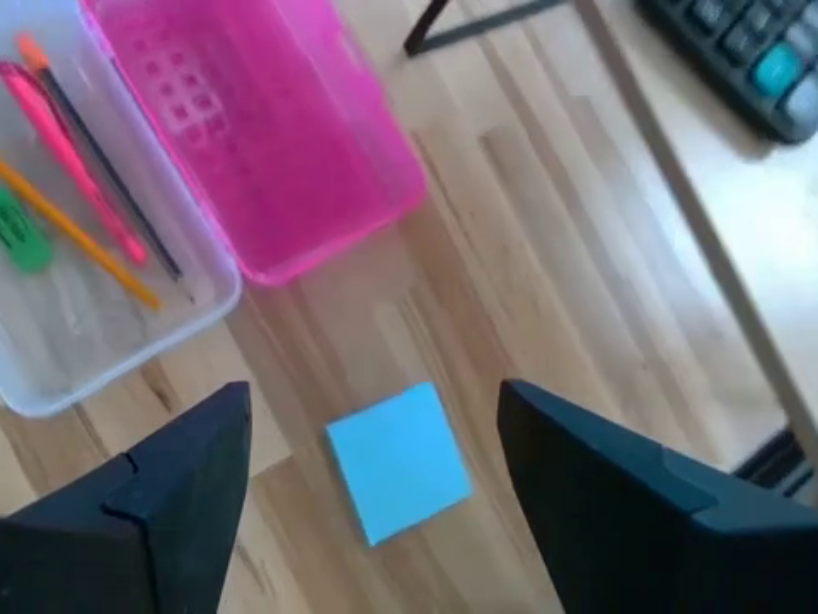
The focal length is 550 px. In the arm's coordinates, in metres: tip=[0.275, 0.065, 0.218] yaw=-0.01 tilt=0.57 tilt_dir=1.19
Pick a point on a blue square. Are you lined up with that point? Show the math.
Blue square: pixel (394, 444)
Spot straight below the gripper: (257, 404)
Error right in the picture ≈ 0.088 m
Error up in the picture ≈ -0.025 m
Picture right, in the arm's axes = (cos(yaw), sin(yaw)) = (cos(-0.01), sin(-0.01)) = (1.000, -0.010)
Picture up, in the arm's axes = (-sin(yaw), cos(yaw)) = (0.010, 1.000)
Move = error right × picture right + error up × picture up = 0.088 × (1.000, -0.010) + (-0.025) × (0.010, 1.000) = (0.088, -0.026) m
New position = tip + move = (0.275, 0.065) + (0.088, -0.026) = (0.363, 0.039) m
Distance to move = √(0.088² + (-0.026)²) = 0.092 m
Lined up (within 0.02 m)? 0.092 ≥ 0.02, so no
